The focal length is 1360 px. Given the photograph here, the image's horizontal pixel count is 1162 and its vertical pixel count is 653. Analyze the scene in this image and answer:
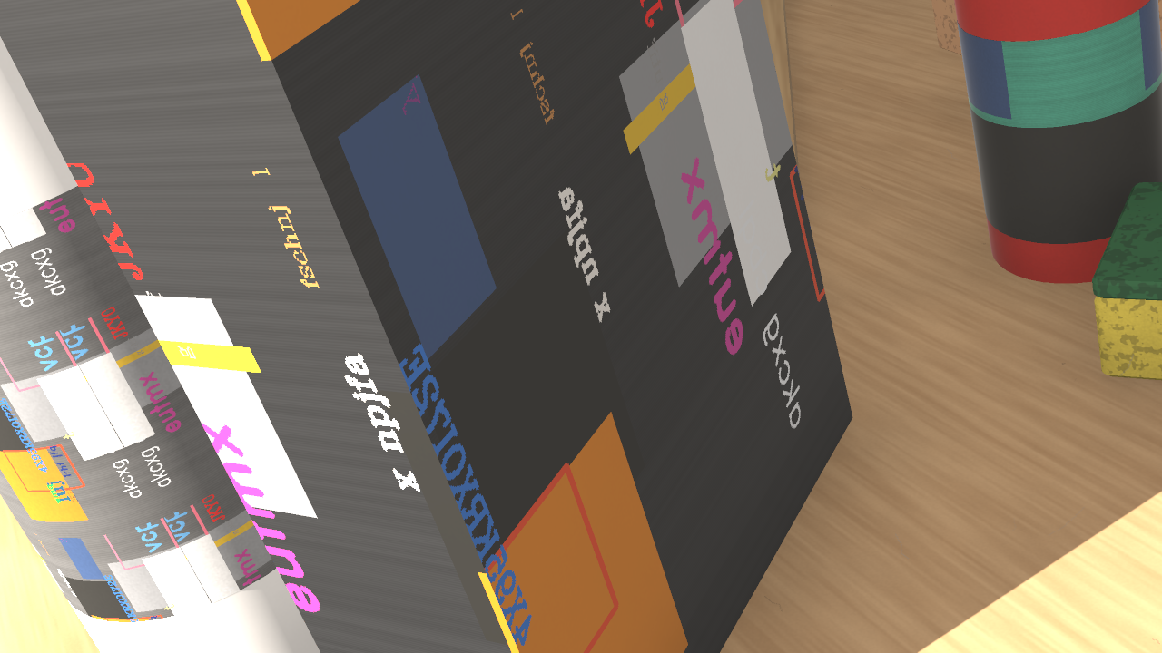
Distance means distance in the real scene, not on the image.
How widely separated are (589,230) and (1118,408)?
183 millimetres

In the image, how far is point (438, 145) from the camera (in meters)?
0.241

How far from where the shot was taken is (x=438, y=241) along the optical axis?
9.53 inches

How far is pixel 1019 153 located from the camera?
422 mm

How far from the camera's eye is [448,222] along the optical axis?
0.244 meters

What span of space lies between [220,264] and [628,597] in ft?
0.394

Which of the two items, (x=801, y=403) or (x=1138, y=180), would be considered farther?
(x=1138, y=180)

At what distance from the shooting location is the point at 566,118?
27.4 centimetres

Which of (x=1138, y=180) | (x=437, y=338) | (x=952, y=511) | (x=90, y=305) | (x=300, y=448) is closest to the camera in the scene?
(x=437, y=338)

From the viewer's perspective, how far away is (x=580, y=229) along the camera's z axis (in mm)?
280

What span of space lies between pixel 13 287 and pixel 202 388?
6.6 centimetres

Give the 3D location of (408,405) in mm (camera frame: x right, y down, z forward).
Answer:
(-31, 14, 240)

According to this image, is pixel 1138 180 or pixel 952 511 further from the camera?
pixel 1138 180

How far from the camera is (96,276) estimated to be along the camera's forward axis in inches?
12.21

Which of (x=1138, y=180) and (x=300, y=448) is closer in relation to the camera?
(x=300, y=448)

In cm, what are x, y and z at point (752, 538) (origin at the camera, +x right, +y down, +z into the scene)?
(4.5, 5.5, 35.5)

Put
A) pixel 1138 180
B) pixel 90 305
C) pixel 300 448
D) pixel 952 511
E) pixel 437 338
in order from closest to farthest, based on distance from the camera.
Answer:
pixel 437 338 < pixel 300 448 < pixel 90 305 < pixel 952 511 < pixel 1138 180

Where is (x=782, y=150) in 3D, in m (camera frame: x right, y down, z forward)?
(0.053, -0.047, 0.359)

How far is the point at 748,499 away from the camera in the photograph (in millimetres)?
352

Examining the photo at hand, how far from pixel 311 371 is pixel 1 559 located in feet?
0.942

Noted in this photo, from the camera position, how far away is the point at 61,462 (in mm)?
328

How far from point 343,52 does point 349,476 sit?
85mm

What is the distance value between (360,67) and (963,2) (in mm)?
248
